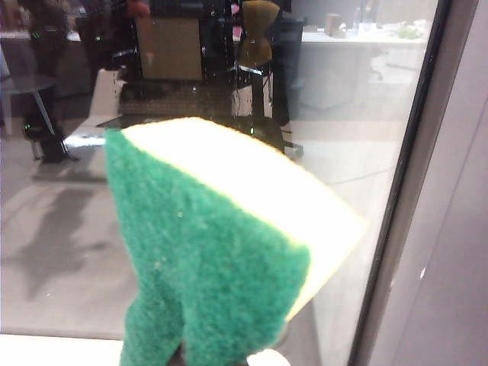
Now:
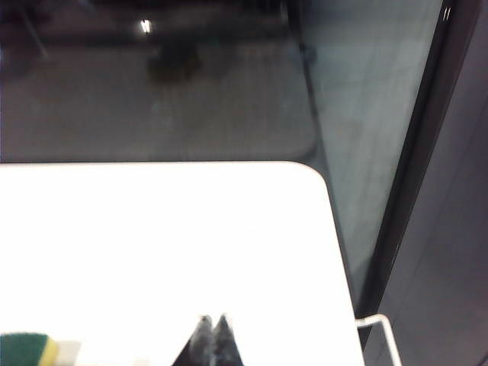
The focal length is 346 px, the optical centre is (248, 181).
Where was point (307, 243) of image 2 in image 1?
out of view
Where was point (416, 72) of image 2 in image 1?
[357, 295]
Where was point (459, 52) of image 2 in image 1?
[379, 306]
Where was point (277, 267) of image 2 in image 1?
out of view
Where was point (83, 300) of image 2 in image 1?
out of view
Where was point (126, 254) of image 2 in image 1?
out of view
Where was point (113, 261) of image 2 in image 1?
out of view
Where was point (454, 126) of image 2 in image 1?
[381, 347]
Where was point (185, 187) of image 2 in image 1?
out of view
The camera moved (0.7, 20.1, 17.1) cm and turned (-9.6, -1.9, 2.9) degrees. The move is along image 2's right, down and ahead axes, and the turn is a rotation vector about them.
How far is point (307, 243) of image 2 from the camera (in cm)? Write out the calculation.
Same point in image 1: out of view, so can't triangulate
Depth by eye ≈ 33.8 cm
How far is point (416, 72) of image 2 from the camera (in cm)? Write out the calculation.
Same point in image 1: (357, 295)
Lens distortion: small
Corrected for the turn = (357, 295) rotated by (9.6, 1.9, -2.9) degrees = (369, 229)
Shift in y = 229 - 72 = 157 px
Pixels from centre = 229 - 181 = 48 px
Depth = (focal length × move down - pixels from centre × move ahead) / shift = (346 × 20.1 - 48 × 17.1) / 157 = (6954.6 - 820.8) / 157 = 6133.8 / 157 = 39.1 cm
